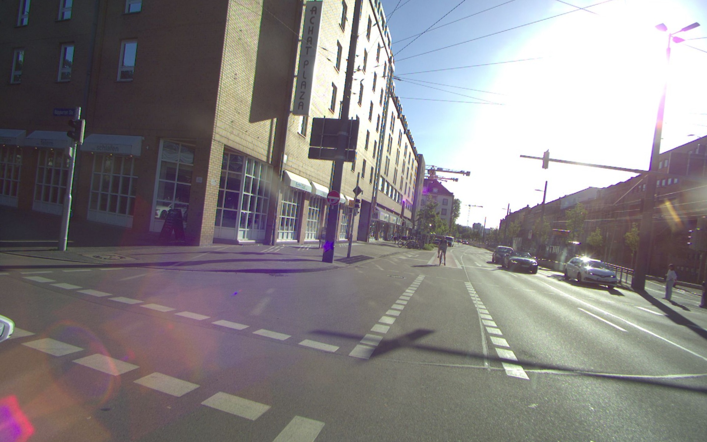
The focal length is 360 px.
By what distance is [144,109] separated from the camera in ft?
48.3

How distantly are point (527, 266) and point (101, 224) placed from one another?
25.1 meters

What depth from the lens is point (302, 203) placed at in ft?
73.1

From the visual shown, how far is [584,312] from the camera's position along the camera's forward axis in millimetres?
10387

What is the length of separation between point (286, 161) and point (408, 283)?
995 centimetres

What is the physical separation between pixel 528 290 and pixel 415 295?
24.2 ft

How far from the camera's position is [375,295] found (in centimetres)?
896

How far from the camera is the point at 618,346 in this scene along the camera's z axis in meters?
6.70

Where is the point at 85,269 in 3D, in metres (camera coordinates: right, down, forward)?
(-5.78, 0.80, 7.77)

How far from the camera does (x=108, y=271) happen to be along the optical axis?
25.7 feet

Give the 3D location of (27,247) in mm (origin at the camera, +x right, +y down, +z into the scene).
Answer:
(-8283, 412, 9182)

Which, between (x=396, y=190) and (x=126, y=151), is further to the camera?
(x=396, y=190)

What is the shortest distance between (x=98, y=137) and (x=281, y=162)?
7790 millimetres

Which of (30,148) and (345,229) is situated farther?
(345,229)

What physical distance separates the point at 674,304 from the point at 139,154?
23.6 m

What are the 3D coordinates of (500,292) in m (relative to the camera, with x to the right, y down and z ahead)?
(5.27, 2.14, 13.14)

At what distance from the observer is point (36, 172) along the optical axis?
17.3 m

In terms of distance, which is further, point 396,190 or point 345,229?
point 396,190

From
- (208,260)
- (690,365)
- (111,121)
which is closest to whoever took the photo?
(690,365)

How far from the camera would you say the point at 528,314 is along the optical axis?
915 cm

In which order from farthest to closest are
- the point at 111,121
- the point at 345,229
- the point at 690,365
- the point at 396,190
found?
the point at 396,190, the point at 345,229, the point at 111,121, the point at 690,365

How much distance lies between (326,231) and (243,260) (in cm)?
1043

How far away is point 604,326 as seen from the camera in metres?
8.52
